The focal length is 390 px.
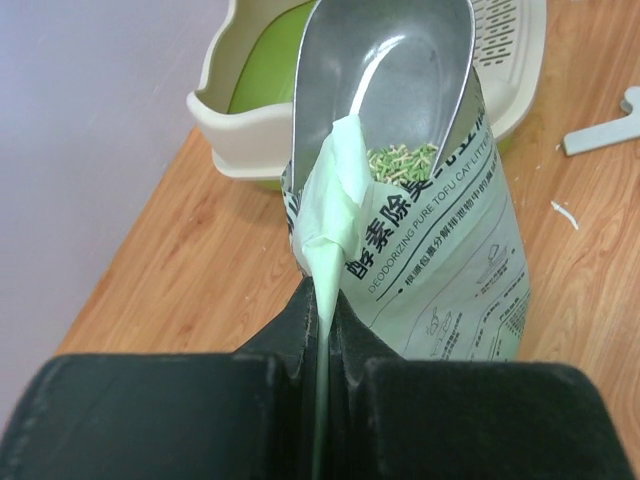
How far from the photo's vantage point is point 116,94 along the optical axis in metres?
0.579

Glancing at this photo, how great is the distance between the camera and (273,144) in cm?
38.3

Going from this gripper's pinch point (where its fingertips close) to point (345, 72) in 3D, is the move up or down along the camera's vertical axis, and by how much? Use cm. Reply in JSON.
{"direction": "up", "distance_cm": 10.2}

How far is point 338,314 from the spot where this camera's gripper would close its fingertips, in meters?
0.041

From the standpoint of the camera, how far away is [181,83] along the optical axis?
652 millimetres

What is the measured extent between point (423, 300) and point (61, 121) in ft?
1.898

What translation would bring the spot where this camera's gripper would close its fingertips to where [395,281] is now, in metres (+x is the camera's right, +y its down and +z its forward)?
(0.029, -0.003, 0.010)

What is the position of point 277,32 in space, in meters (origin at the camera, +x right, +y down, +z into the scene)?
(-0.069, -0.297, 0.545)

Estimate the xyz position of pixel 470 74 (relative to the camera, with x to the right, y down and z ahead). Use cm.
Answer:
(6.0, -7.1, 16.2)

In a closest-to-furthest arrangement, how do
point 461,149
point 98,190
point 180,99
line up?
point 461,149 → point 98,190 → point 180,99

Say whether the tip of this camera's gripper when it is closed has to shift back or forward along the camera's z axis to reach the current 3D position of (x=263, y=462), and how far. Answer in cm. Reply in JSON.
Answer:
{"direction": "back", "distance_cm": 11.7}

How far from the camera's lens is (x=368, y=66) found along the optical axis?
190mm

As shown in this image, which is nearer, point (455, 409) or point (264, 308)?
point (455, 409)

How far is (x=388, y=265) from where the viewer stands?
0.155 meters

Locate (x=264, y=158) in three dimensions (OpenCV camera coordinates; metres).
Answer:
(-0.064, -0.088, 0.406)

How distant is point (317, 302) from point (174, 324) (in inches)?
17.83

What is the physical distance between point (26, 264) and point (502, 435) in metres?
0.685

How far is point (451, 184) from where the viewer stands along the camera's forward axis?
0.541 feet

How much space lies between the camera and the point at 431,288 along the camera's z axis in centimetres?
17.6

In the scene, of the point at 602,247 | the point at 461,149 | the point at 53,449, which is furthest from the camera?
the point at 602,247

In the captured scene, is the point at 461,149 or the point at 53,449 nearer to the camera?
the point at 53,449

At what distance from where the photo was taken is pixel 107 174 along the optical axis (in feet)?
1.973

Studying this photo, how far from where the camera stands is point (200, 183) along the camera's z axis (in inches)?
24.09

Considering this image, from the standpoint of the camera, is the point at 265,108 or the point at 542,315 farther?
the point at 265,108

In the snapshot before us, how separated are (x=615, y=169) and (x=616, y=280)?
0.333 ft

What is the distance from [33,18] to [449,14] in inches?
21.80

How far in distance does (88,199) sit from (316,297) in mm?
599
